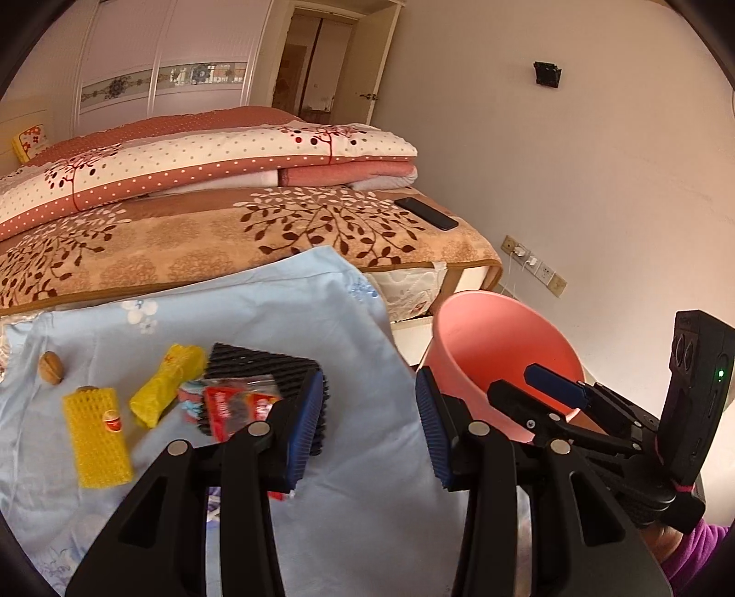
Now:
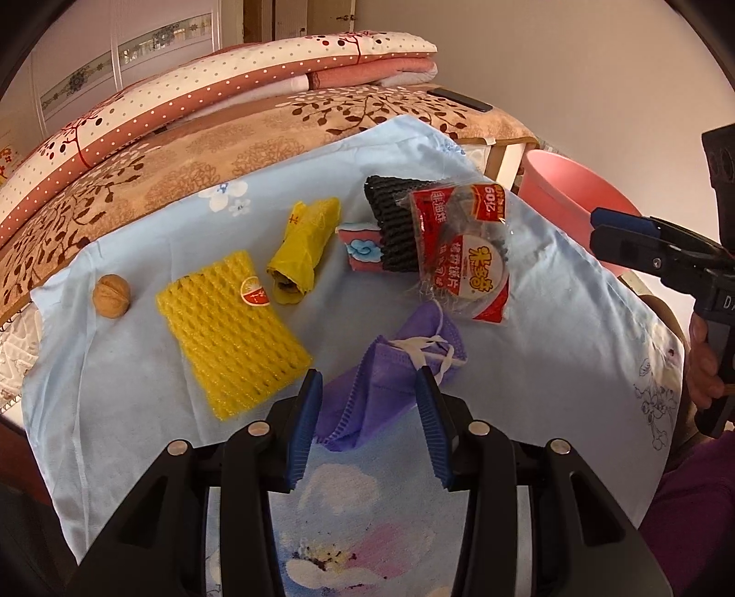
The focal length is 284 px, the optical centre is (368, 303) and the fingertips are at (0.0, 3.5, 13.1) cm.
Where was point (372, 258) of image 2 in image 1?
[198, 417]
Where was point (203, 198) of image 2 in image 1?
[124, 309]
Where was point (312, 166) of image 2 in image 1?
[214, 298]
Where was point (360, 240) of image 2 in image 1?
[191, 401]
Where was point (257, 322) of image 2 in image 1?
[109, 441]
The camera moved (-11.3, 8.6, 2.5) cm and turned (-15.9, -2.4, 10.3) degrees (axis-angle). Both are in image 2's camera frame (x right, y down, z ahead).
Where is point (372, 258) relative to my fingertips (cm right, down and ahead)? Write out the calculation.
In image 1: (198, 417)
Lens distortion: too large to triangulate
Depth: about 17.8 cm
Right of the camera = (x - centre x) * depth / focal length = (372 - 368) * 17.8 / 284 = 0.3 cm
Down from the camera = (y - centre y) * depth / focal length = (258 - 303) * 17.8 / 284 = -2.8 cm
Offset = (right, down, depth) - fingertips = (0.3, -2.8, 17.8) - (0.0, 3.5, 13.1) = (0.3, -6.3, 4.7) cm
Would closing now pinch that exact spot? no
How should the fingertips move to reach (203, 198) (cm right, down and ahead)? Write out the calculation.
In image 1: (124, 309)
Lens distortion: too large to triangulate
Depth: about 21.6 cm
Right of the camera: about -15.2 cm
Down from the camera: about -9.6 cm
Offset = (right, down, depth) - fingertips = (-15.2, -9.6, 21.6) - (0.0, 3.5, 13.1) = (-15.2, -13.1, 8.5) cm
Would closing now pinch that exact spot? no
